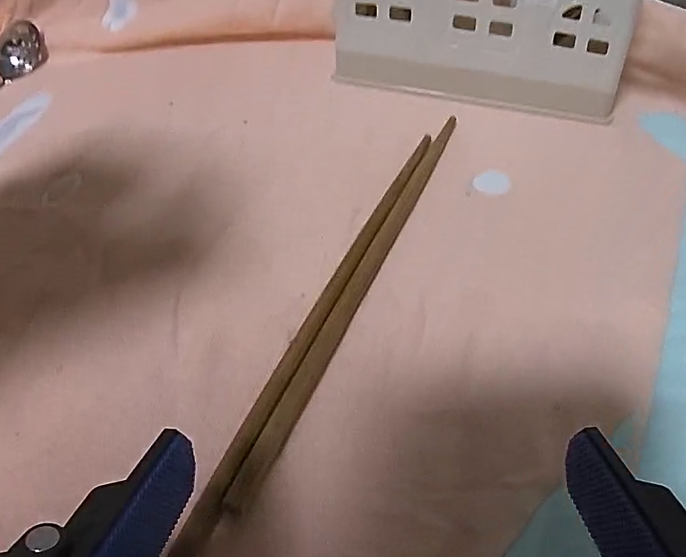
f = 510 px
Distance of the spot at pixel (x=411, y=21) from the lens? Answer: 27.9 centimetres
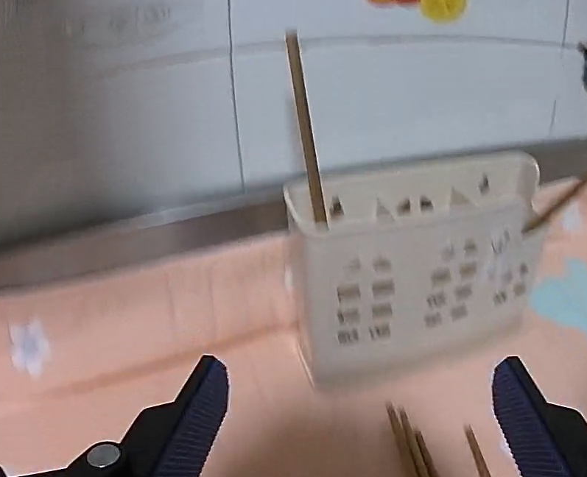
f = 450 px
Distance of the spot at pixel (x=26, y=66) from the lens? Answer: 26.8 centimetres
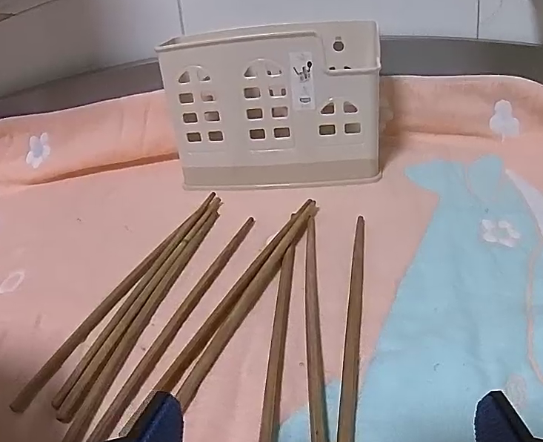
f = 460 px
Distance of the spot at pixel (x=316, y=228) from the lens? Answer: 35.8 centimetres
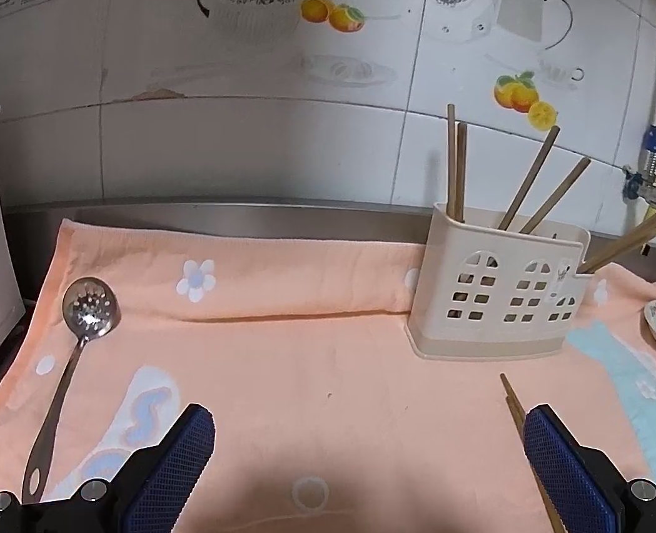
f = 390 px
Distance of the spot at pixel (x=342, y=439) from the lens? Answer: 26.9 centimetres
